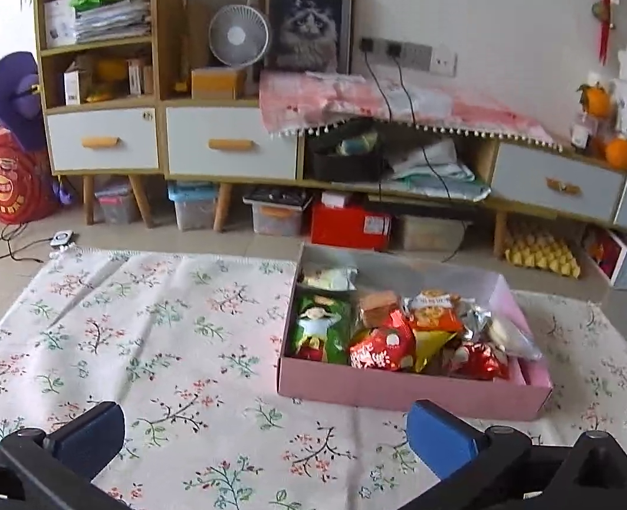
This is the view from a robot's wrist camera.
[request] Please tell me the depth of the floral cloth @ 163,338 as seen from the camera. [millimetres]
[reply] About 403mm.
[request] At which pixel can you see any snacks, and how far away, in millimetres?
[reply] 393,329, 351mm
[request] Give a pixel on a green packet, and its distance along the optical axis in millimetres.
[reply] 319,329, 368mm
